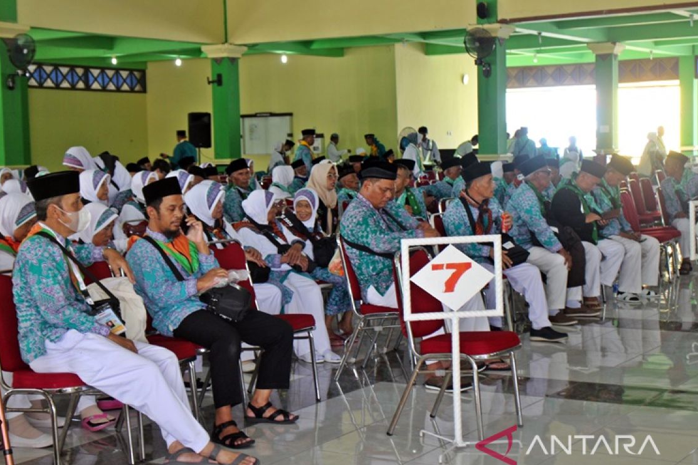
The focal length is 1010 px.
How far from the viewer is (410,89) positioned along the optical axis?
20.2m

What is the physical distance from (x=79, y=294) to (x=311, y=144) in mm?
11427

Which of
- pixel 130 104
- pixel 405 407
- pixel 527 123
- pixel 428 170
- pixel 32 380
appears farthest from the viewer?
pixel 527 123

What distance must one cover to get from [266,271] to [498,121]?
23.4ft

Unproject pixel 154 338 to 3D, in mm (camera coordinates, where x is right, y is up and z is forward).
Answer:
(-908, -497, 4741)

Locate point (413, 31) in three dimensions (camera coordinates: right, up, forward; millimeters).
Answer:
(823, 2561, 12905)

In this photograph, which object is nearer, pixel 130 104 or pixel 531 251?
pixel 531 251

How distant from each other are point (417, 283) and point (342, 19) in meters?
9.62

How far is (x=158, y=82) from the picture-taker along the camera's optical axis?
2257 centimetres

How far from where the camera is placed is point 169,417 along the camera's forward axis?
413 centimetres

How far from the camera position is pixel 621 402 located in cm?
509

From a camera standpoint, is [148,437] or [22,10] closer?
[148,437]

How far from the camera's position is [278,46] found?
17.8m

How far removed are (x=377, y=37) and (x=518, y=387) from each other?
14.6m

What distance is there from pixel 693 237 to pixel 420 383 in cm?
180

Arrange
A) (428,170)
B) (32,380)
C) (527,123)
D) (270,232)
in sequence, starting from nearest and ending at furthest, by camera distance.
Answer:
(32,380), (270,232), (428,170), (527,123)

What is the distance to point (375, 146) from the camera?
17.7m

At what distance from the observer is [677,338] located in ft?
22.1

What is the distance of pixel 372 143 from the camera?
17.8 m

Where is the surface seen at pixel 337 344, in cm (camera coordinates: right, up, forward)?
(-8, -75, 683)

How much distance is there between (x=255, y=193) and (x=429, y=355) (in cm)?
233

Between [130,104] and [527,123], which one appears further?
[527,123]

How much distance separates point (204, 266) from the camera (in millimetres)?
4903
